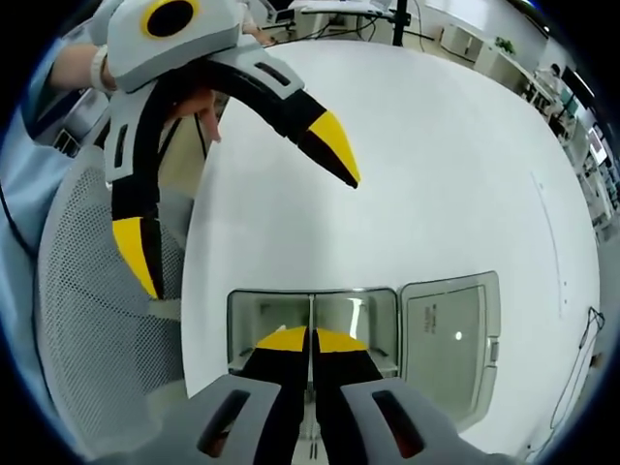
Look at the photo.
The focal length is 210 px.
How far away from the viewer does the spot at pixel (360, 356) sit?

around 74 mm

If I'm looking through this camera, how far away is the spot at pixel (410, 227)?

around 185 mm

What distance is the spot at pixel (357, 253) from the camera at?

around 180 mm

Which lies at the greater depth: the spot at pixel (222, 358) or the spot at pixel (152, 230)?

the spot at pixel (222, 358)

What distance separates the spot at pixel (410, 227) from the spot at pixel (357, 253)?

around 61 mm

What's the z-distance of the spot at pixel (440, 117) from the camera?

around 239 mm

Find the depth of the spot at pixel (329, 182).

around 206 mm

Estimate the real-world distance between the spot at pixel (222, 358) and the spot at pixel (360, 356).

around 147 mm

